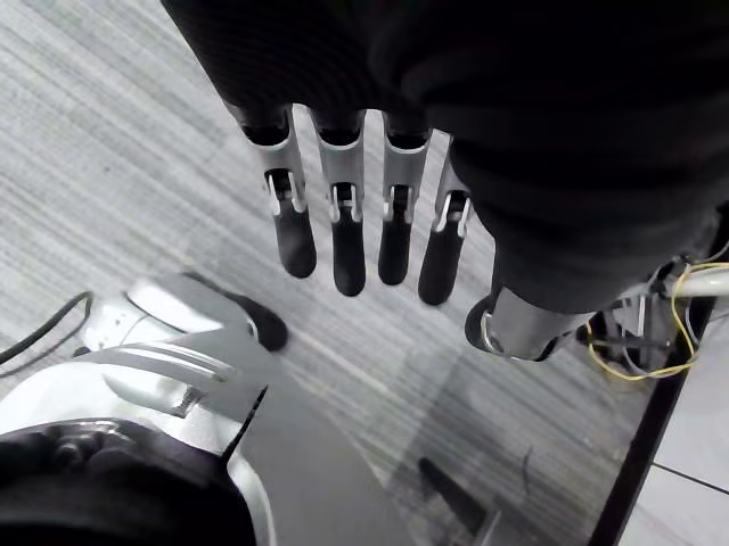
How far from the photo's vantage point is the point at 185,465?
133 millimetres

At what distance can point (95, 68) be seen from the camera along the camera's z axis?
1.807 ft

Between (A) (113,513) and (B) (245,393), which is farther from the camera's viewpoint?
(B) (245,393)

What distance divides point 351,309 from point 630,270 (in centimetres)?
56.9

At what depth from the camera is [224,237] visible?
587mm

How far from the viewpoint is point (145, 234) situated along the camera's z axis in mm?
555

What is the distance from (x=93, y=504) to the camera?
11.0 centimetres

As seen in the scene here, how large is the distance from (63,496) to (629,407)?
98.1 centimetres

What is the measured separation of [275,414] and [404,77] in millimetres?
185

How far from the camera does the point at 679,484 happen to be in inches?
26.76

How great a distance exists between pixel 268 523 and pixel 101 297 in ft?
1.825

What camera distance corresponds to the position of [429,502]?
2.108 feet

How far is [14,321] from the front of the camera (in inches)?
19.65

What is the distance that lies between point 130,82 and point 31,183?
219 millimetres

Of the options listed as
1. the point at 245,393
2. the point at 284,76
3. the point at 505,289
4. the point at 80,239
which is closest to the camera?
the point at 284,76

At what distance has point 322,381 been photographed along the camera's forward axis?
61.2 centimetres

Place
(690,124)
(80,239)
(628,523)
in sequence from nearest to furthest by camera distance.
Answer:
(690,124) < (80,239) < (628,523)

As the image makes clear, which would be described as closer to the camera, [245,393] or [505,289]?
[505,289]

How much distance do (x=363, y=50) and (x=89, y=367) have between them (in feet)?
0.623

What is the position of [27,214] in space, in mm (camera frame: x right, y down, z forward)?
(-517, -104, 513)

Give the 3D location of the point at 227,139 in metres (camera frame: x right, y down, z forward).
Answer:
(-0.254, -0.250, 0.598)

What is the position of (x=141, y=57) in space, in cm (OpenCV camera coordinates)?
(-38.4, -37.5, 57.0)

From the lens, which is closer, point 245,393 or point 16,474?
point 16,474
